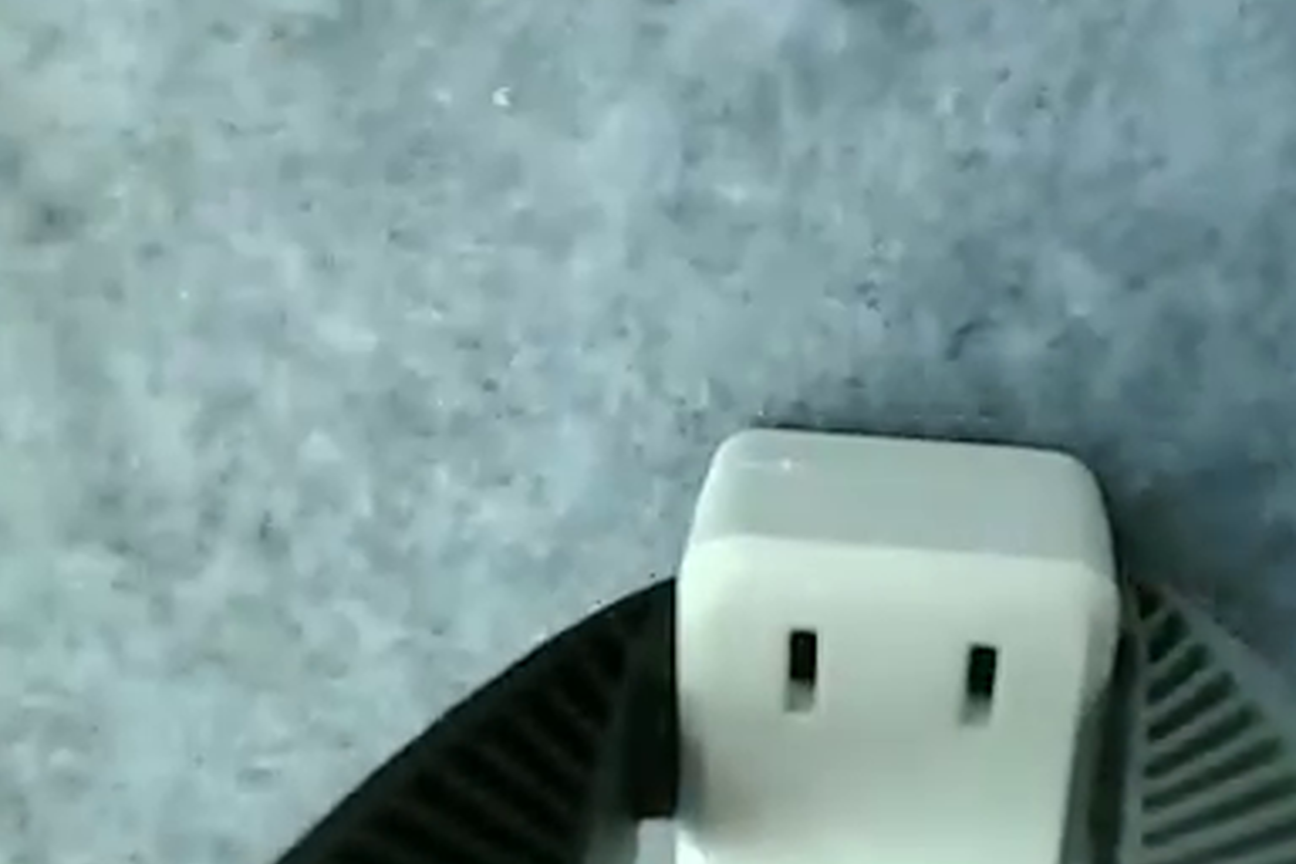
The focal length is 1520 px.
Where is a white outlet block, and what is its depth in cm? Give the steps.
Pixel: (885, 788)
Endpoints: (683, 758), (1071, 781)
Span in the image = √((1071 − 683)² + (781 − 758)²) = 389 px
Actual span ≈ 2.8 cm
Distance = focal length × actual span ÷ span in the image = 1520 × 2.8 ÷ 389 = 10.9 cm
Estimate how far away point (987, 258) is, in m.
0.109
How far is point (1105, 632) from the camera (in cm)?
10.5
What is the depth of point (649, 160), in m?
0.107
